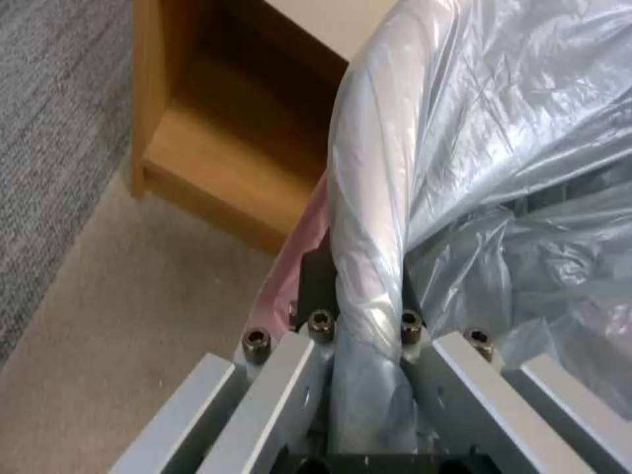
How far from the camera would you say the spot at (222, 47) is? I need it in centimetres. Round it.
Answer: Somewhere near 52 cm.
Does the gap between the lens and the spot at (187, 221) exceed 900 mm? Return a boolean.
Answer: false
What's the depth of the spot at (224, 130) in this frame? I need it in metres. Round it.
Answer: Depth: 0.46 m.
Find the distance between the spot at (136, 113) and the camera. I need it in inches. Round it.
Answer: Around 14 in.
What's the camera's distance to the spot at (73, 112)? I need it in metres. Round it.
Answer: Looks like 0.44 m.
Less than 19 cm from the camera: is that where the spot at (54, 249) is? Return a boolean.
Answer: false
